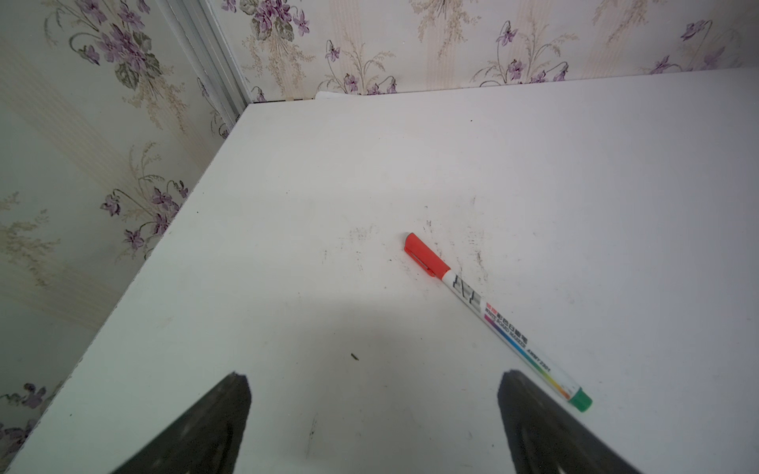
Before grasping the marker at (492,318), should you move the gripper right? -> yes
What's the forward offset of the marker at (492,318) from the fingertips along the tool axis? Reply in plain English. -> 2.7 inches or so.
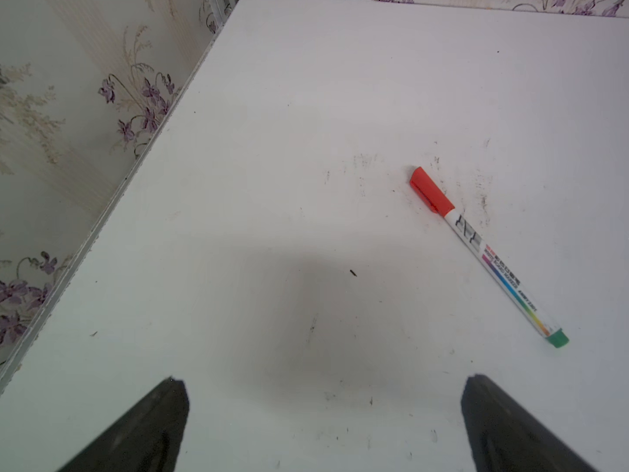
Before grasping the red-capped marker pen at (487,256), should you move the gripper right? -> yes
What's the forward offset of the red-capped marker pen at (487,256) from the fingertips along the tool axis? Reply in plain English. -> 4.2 inches or so.
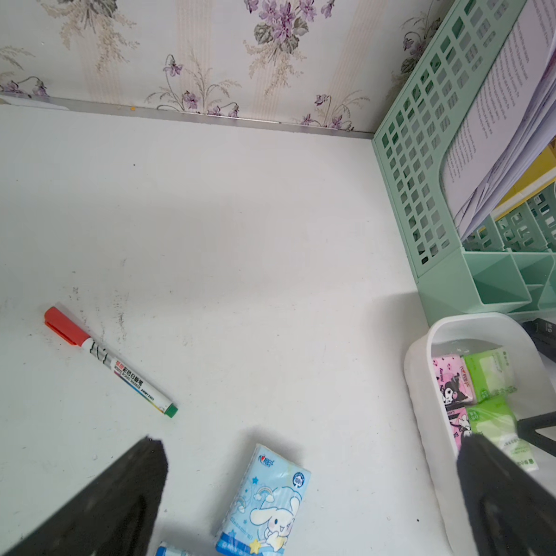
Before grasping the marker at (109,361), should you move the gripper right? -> no
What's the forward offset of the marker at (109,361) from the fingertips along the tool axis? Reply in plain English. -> 6.1 inches or so.
